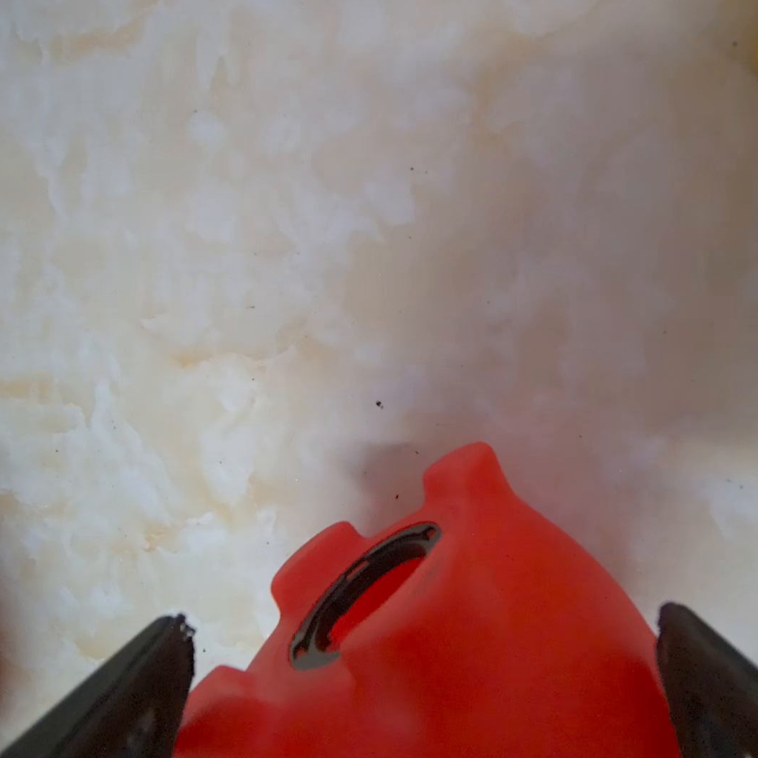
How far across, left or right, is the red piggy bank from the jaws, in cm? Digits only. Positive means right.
0.4
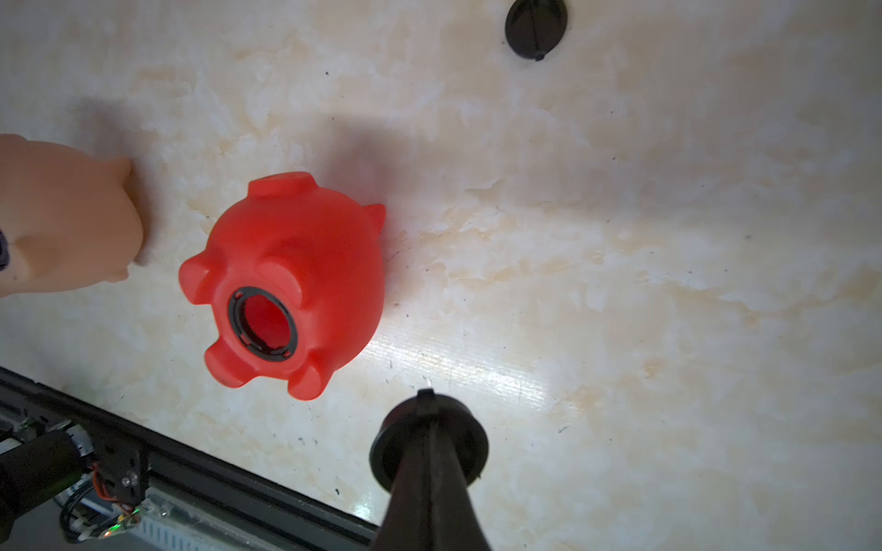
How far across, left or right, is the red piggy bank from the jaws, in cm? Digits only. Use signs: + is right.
-6.9
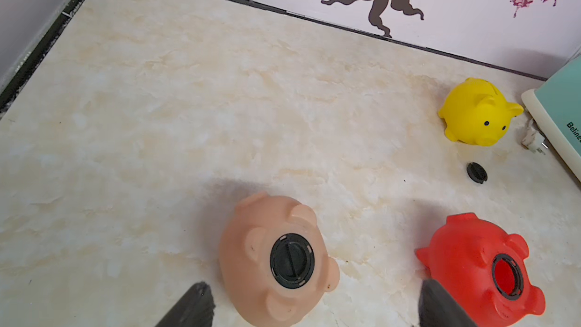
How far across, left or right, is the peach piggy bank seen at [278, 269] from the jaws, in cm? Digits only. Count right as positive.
-2.9
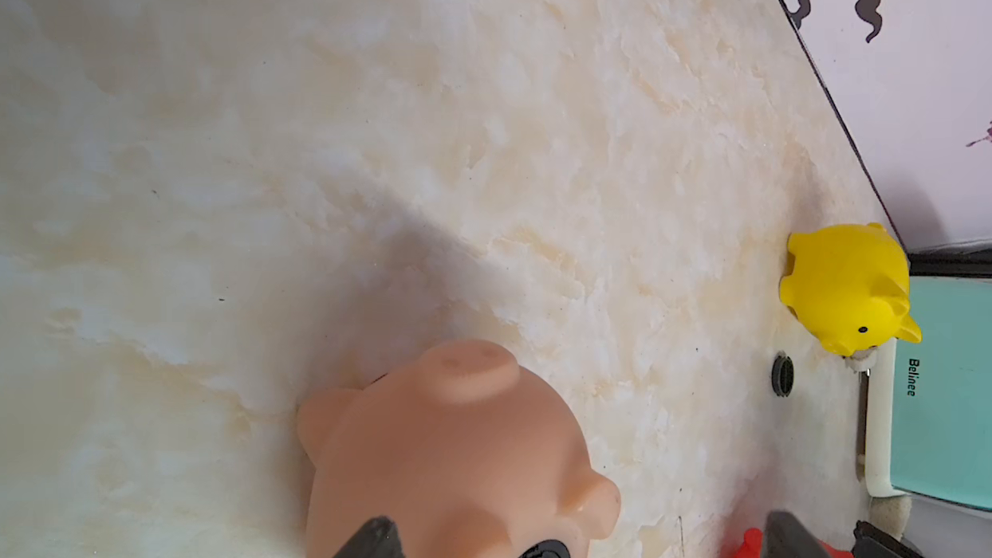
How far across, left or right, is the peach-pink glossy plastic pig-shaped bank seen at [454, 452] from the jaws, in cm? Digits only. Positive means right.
-3.7
